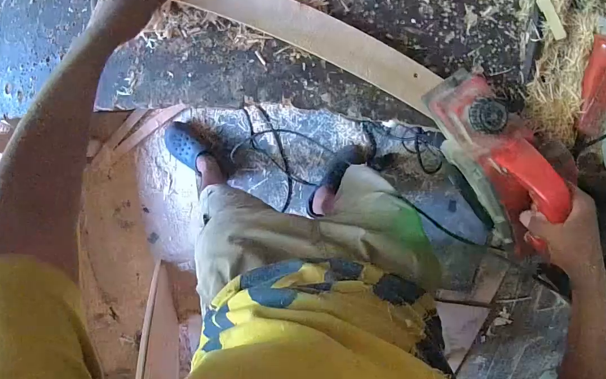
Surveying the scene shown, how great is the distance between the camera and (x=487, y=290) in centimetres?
141.8

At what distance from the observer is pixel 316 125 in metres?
1.172

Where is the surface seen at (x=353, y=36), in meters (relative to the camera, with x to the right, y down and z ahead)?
(0.056, -0.189, 0.393)

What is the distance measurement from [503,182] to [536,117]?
19.0 cm

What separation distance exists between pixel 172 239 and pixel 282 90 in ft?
3.438

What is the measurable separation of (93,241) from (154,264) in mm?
320

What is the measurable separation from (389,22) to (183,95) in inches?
11.22

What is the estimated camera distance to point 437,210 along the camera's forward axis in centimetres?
122.1

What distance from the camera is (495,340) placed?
155.2 cm

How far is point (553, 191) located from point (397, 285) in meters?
0.268

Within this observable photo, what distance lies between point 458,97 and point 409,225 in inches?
11.04

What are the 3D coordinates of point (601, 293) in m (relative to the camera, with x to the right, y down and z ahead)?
(0.317, 0.098, 0.254)

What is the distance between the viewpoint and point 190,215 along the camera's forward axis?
1.278 m

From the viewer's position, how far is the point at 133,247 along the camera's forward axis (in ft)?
4.390

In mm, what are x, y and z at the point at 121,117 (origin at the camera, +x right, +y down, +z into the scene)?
(-677, -286, 1152)

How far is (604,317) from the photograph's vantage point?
0.817ft

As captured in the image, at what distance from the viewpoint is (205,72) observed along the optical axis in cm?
43.4

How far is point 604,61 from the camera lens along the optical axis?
351mm
